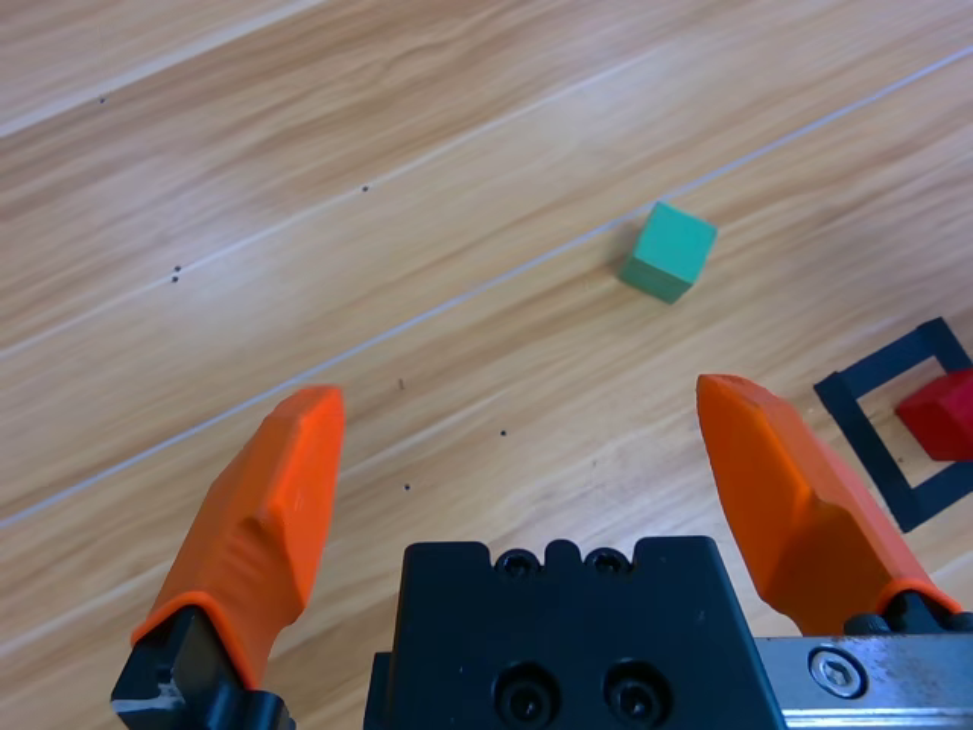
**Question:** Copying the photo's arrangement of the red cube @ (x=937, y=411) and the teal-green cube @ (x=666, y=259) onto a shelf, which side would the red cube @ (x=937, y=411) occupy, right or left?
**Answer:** right

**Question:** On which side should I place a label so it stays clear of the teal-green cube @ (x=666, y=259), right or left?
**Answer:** left

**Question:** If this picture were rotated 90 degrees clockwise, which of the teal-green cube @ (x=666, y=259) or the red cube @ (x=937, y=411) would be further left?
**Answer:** the red cube

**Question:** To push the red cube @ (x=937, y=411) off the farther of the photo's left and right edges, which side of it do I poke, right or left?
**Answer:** right

